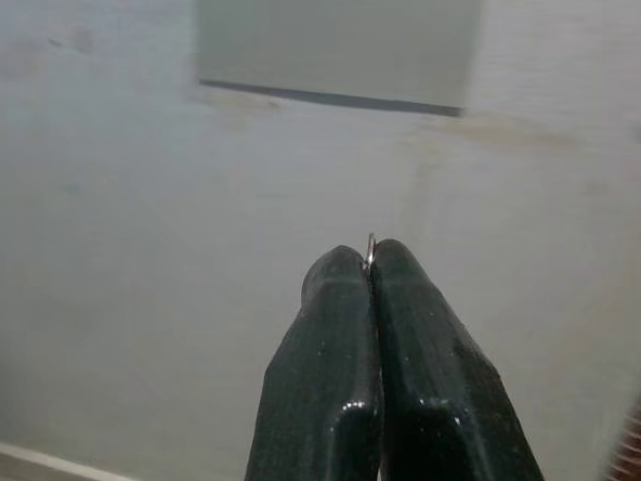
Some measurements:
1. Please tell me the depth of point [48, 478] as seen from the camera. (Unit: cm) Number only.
85.2
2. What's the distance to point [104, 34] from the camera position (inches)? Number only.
19.2
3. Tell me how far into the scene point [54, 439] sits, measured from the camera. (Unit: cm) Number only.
81.6
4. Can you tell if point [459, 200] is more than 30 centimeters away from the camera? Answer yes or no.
yes
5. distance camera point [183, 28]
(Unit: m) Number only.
0.465
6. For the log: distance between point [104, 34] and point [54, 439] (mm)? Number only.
728
